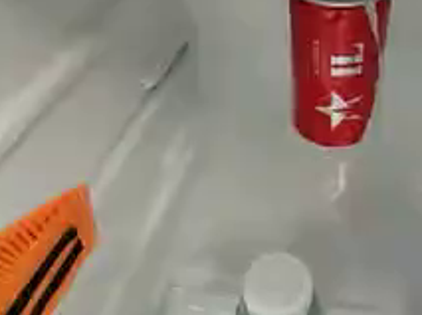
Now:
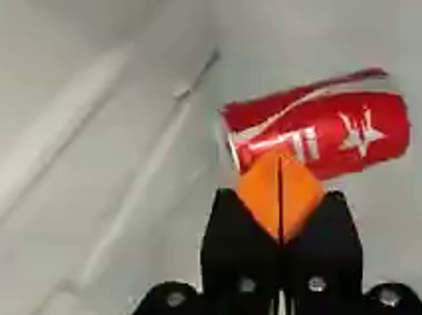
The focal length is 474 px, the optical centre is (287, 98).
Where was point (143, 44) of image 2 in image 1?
[107, 35]
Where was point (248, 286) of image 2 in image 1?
moved
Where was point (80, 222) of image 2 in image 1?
hidden
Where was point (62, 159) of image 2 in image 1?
[24, 146]
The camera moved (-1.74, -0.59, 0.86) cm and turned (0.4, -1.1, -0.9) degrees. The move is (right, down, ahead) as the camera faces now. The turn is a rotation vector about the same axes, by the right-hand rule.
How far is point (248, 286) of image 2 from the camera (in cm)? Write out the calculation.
Match in image 1: it moved, so can't triangulate
Depth ≈ 12.5 cm
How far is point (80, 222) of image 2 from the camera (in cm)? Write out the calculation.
Match in image 1: hidden, so can't triangulate
Depth ≈ 24.0 cm
